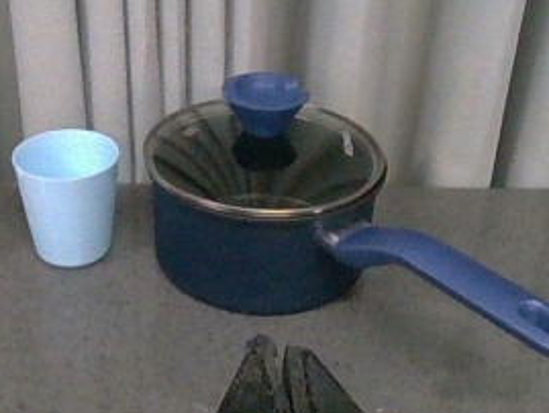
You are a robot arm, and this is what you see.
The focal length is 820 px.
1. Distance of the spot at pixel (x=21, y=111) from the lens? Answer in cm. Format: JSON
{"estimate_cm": 68.3}
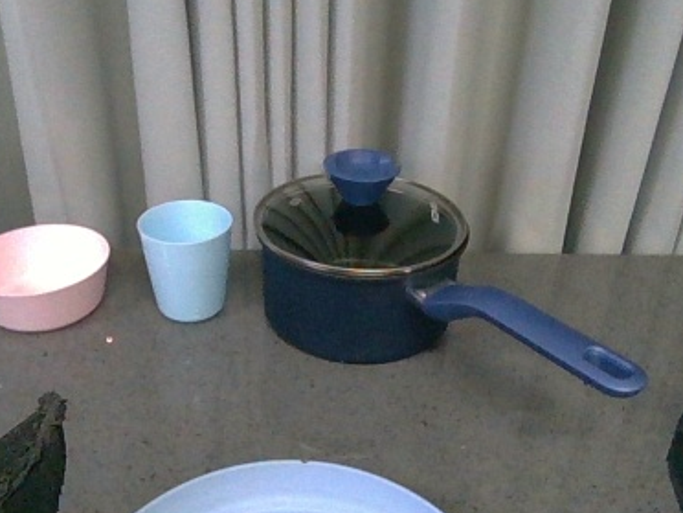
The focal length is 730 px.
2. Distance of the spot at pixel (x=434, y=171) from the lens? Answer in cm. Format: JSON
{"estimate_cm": 70.9}
